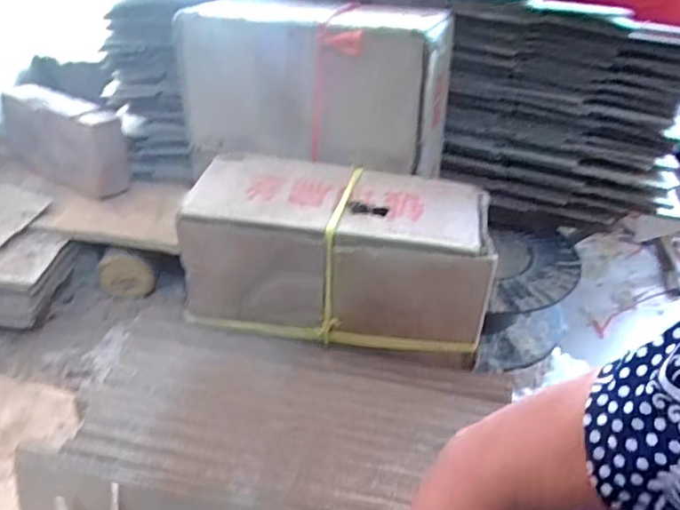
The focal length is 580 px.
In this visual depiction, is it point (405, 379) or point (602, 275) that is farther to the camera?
point (602, 275)

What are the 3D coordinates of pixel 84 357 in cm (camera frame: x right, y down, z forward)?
(-33.4, 13.4, 75.3)

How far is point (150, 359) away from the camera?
54.2 centimetres

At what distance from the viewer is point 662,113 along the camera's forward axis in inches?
30.54

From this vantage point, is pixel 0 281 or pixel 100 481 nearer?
pixel 100 481

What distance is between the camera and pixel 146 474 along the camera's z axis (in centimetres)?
45.2

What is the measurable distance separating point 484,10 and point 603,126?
0.211 metres

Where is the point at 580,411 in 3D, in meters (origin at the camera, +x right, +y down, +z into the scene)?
(0.116, 0.076, 0.278)

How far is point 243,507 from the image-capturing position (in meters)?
0.436

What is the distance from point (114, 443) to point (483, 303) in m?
0.331

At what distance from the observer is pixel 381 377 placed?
0.531 m

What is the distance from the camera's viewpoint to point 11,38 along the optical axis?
1.067 metres

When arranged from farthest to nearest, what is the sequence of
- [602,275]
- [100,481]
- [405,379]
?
[602,275]
[405,379]
[100,481]

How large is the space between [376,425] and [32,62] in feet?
3.225

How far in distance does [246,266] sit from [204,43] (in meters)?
0.293

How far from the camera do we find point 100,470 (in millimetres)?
454

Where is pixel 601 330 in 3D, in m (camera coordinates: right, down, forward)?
(0.546, 0.157, 1.201)

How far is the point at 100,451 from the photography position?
18.18 inches

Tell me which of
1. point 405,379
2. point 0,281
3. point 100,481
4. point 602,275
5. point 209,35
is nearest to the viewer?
point 100,481

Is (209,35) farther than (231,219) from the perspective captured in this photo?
Yes

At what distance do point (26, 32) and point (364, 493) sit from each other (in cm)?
103.8

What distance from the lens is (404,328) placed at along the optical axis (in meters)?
0.537

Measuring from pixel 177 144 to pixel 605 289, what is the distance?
959 mm
